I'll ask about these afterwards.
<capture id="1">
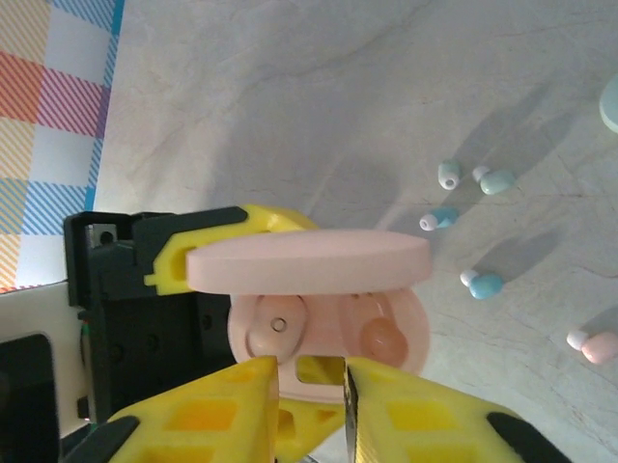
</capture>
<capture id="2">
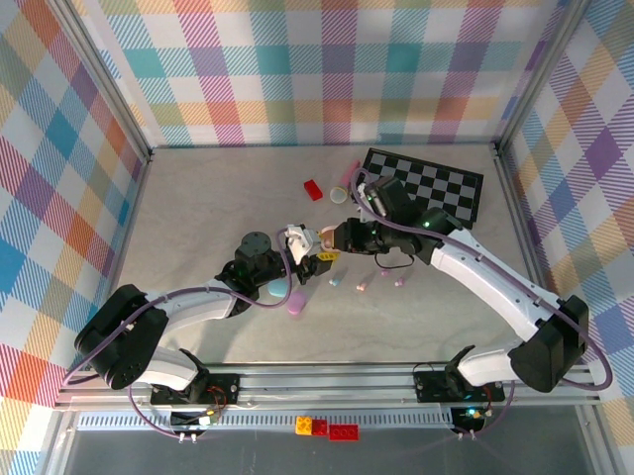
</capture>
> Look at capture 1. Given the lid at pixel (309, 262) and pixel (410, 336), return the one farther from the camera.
Pixel (410, 336).
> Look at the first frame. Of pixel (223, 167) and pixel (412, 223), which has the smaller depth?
Pixel (412, 223).
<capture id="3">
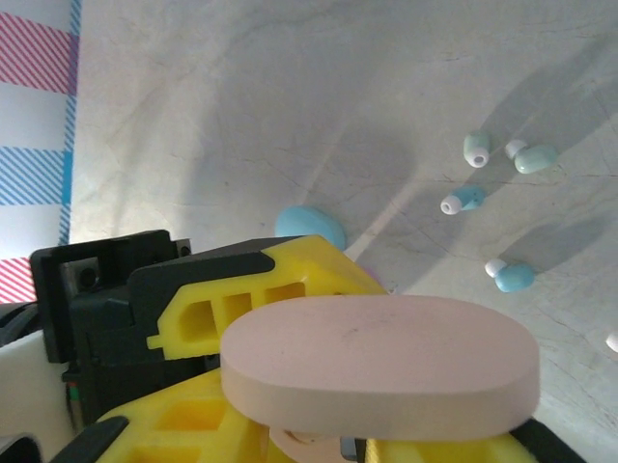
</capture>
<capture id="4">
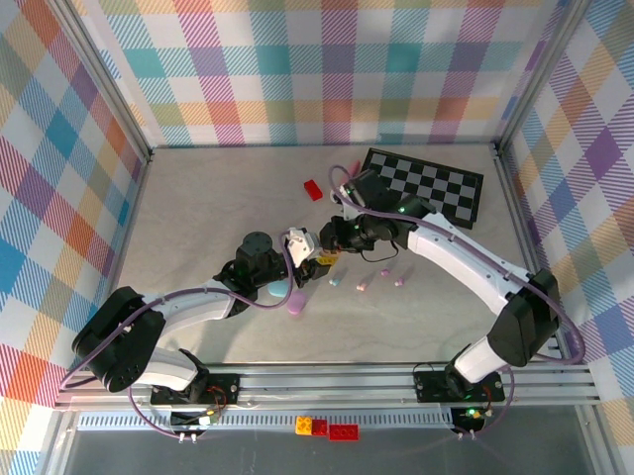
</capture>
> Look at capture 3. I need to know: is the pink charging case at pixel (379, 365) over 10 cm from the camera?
No.
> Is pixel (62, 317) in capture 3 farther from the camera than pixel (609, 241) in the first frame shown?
No.
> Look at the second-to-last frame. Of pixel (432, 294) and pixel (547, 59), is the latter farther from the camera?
No.
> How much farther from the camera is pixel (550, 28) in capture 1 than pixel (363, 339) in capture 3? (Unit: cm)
17.8 cm.
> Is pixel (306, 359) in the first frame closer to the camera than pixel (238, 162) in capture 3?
Yes.
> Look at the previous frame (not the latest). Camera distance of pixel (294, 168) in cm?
33.2 cm.
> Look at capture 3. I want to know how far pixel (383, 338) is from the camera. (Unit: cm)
7.4 cm.
